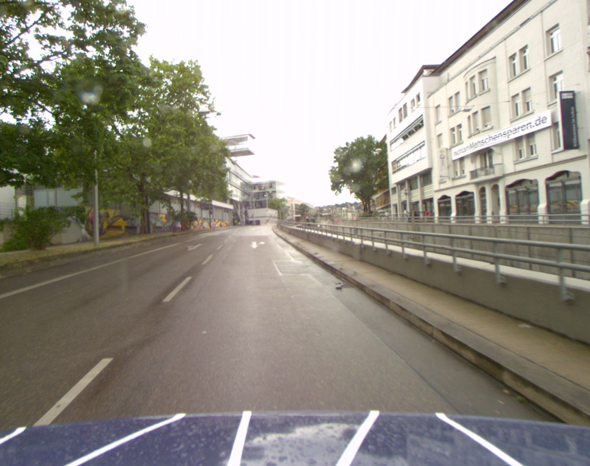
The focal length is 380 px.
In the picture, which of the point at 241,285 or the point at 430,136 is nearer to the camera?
the point at 241,285

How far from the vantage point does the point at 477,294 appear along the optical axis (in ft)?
19.0

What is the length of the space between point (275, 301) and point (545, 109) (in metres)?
31.6

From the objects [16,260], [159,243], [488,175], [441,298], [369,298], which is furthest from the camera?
[488,175]

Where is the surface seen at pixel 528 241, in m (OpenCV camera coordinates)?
(9.23, 0.31, 16.58)

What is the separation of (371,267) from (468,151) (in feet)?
111

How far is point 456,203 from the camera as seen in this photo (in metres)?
43.6

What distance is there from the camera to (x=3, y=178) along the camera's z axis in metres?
14.2

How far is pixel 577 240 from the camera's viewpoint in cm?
1436

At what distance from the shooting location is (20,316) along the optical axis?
6577 mm

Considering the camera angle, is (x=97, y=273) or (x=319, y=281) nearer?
(x=319, y=281)

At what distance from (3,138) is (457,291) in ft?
60.0

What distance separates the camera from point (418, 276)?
770 cm

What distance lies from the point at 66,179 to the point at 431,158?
40534mm

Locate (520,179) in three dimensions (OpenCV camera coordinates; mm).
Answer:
(18276, -4494, 33820)

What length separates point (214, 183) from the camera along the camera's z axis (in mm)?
37697

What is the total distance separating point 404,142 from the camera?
185 ft

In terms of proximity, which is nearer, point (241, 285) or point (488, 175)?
point (241, 285)

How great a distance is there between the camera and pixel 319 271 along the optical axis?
11.5 m

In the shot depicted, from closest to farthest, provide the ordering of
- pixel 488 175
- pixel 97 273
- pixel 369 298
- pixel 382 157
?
pixel 369 298, pixel 97 273, pixel 488 175, pixel 382 157

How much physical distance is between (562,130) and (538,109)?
14.2 ft

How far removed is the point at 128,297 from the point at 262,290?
9.97ft

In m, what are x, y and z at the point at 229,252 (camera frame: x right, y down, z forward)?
(-3.26, 0.94, 17.87)
